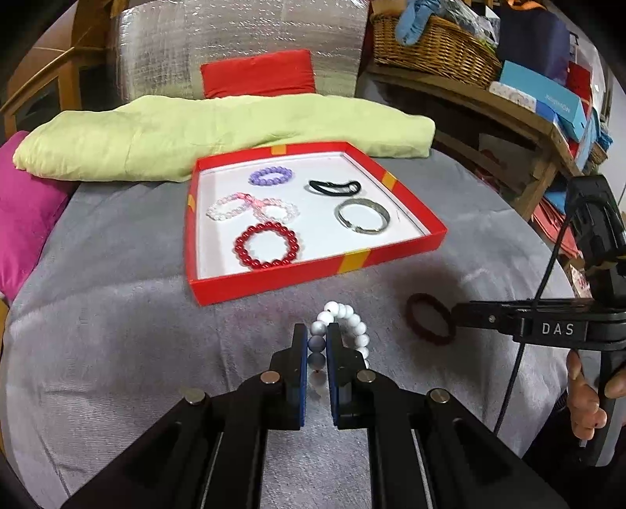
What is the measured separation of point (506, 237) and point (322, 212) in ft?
1.07

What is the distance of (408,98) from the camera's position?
85.5 centimetres

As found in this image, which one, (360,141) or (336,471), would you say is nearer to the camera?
(336,471)

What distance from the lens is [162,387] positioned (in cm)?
13.3

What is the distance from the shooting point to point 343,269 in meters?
0.21

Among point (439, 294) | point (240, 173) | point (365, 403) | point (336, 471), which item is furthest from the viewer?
point (240, 173)

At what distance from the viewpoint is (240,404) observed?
2.46 inches

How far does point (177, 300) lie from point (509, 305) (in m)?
0.26

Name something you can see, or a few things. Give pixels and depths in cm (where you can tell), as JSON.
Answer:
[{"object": "lime green cushion", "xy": [196, 133], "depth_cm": 30.3}, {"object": "silver bangle", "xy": [361, 215]}, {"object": "black hair tie", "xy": [334, 186]}, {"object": "red tray", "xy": [351, 262], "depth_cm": 20.9}, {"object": "pink cushion", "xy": [24, 204]}, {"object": "red bead bracelet", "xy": [266, 245]}]

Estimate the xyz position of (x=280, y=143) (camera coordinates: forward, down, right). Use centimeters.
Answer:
(36.2, -21.1, -5.4)

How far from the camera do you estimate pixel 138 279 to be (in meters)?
0.19

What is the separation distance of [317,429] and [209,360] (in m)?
0.09

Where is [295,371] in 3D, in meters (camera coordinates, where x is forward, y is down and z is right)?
(0.084, 0.038, -0.006)

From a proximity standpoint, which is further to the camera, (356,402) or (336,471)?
(336,471)

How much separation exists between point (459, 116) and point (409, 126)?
23.44 inches

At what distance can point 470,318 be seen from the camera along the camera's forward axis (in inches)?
6.04

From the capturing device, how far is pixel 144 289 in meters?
0.19

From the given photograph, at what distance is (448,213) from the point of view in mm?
330
